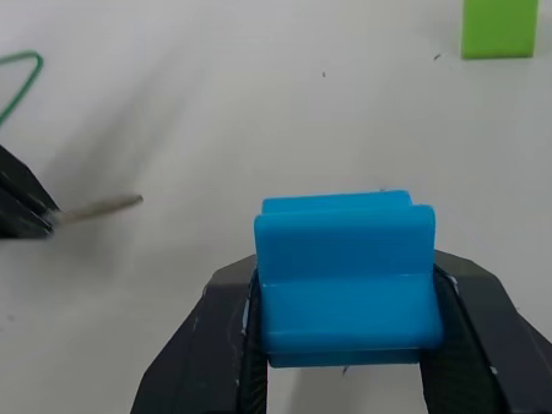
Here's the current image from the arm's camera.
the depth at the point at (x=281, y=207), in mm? 88
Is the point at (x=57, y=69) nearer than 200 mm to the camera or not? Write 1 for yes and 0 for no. 0
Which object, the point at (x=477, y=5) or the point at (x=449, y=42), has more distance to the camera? point at (x=449, y=42)
